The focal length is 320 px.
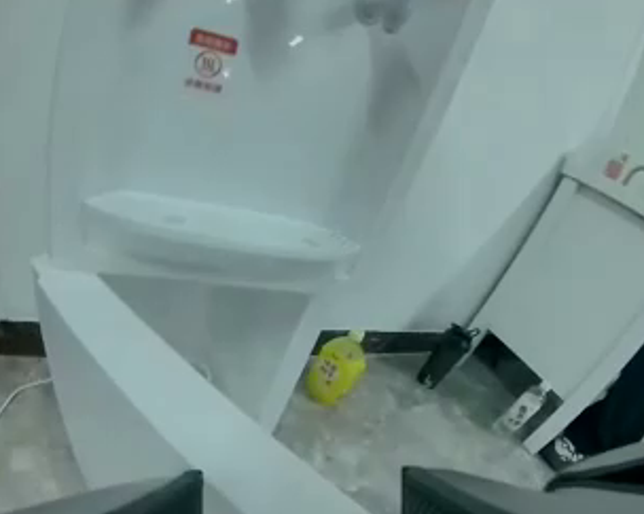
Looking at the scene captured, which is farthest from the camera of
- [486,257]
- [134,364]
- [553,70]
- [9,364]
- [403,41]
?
[486,257]

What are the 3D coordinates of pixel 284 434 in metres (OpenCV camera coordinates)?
(-0.074, 0.363, 0.583)

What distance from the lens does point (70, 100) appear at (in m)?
0.166

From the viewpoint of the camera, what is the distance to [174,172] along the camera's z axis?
241 millimetres

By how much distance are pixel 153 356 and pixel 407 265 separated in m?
0.726

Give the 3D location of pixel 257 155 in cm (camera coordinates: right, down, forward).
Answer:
(-5.3, -8.6, 26.5)

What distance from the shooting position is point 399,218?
2.378 ft

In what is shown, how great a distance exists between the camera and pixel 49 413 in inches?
16.02

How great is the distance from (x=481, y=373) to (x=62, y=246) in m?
1.339

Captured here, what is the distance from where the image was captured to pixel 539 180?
87.2 cm

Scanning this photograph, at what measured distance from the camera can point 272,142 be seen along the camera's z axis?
265 millimetres

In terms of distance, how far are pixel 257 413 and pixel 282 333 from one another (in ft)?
0.545

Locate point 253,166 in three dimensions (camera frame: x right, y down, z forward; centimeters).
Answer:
(-5.7, -7.8, 26.7)

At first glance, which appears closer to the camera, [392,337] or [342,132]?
[342,132]

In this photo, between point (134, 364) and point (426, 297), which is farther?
point (426, 297)

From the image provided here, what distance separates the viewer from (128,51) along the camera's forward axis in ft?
0.599

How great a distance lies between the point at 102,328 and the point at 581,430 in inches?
49.67

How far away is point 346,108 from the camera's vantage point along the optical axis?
0.909 feet

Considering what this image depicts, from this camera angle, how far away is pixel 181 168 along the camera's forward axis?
242 mm

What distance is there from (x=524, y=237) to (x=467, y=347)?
17.19 inches

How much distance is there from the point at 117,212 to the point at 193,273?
0.079 m

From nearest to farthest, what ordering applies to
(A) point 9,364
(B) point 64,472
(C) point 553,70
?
1. (B) point 64,472
2. (A) point 9,364
3. (C) point 553,70

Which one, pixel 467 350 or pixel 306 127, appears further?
pixel 467 350
